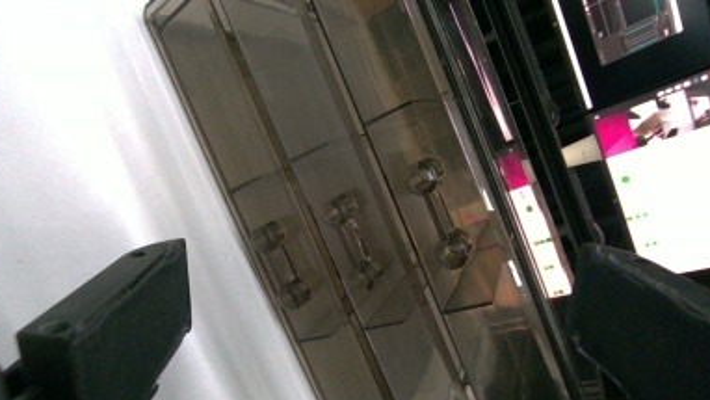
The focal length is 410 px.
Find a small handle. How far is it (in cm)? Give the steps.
Pixel: (294, 293)
Endpoints: (263, 225), (300, 304)
Size in the image = sqrt((300 - 263)^2 + (304 - 225)^2) = 87 px
True size: about 3.4 cm
Distance from the camera = focal length * true size / size in the image = 410 * 3.4 / 87 = 16.0 cm
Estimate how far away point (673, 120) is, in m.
1.091
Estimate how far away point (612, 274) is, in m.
0.076
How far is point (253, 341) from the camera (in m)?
0.163
